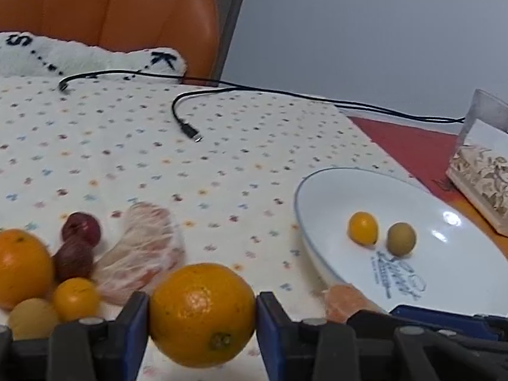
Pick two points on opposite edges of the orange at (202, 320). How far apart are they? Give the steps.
Actual size ≈ 3.5 cm
Edge pixels: (202, 263), (202, 367)
Size in the image = 367 - 263 = 104 px
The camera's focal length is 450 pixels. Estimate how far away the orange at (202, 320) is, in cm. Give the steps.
Distance from the camera = focal length × actual size / size in the image = 450 × 3.5 / 104 = 15.1 cm
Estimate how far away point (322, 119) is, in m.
0.597
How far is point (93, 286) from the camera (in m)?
0.221
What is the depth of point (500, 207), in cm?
44.8
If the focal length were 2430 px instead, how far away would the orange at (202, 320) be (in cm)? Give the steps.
Distance from the camera = focal length × actual size / size in the image = 2430 × 3.5 / 104 = 81.8 cm
